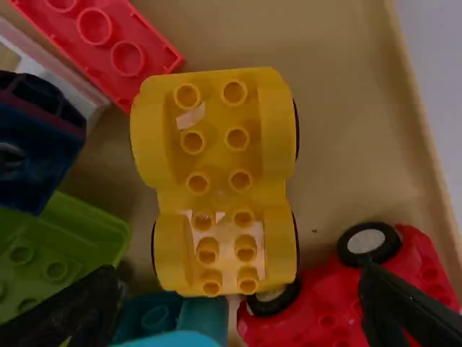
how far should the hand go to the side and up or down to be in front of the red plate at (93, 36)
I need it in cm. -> 5.4 centimeters left, then 7.4 centimeters up.
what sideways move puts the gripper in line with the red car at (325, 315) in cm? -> 3.8 centimeters right.
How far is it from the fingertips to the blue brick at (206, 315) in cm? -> Approx. 4.6 centimeters.
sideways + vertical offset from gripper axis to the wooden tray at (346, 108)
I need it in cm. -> 4.8 centimeters right, then 4.5 centimeters up.
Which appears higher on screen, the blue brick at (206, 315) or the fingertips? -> The fingertips.
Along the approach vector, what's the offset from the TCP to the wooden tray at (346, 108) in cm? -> Approx. 5.5 centimeters.
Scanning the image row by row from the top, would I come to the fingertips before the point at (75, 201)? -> No.
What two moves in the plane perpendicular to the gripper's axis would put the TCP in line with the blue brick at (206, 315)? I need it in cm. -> 1.5 centimeters left, then 4.0 centimeters down.
